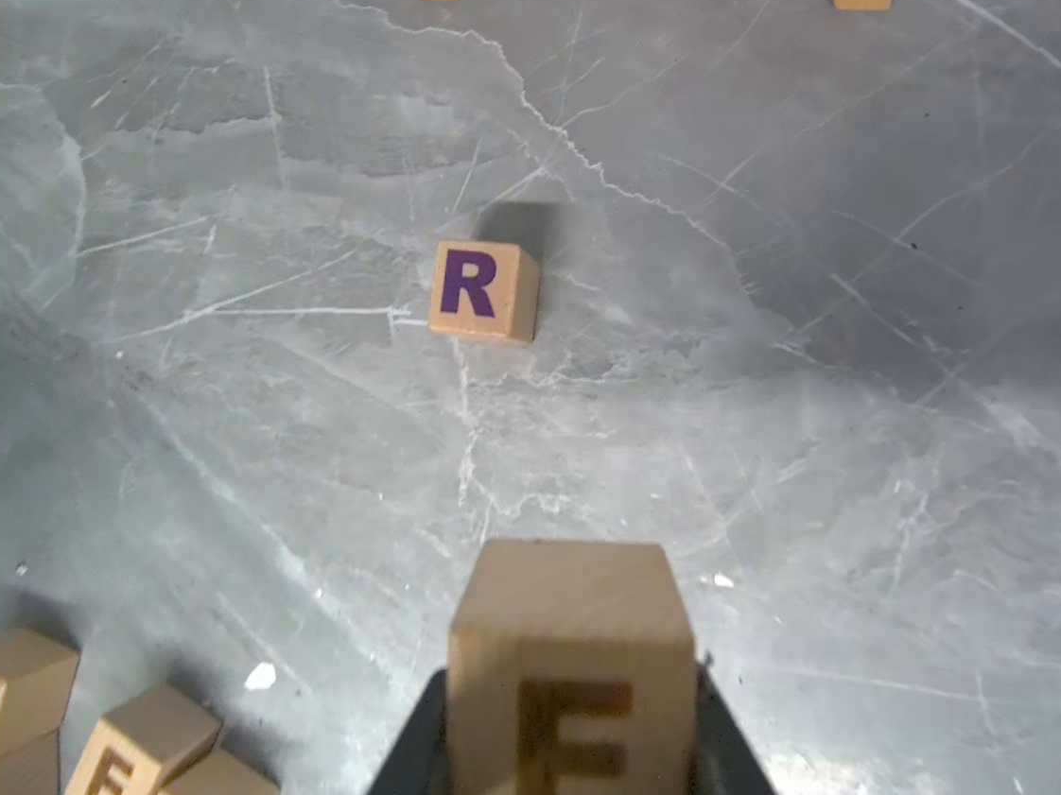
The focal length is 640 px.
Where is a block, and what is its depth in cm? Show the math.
Position in the image: (568, 649)
Edges: (447, 709), (694, 714)
Size in pixels = sqrt((694 - 447)^2 + (714 - 709)^2) = 247 px
Actual size ≈ 3.0 cm
Depth = focal length * actual size / size in pixels = 640 * 3.0 / 247 = 7.8 cm
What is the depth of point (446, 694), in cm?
8.2
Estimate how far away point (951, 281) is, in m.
0.207
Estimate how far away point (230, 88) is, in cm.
26.6
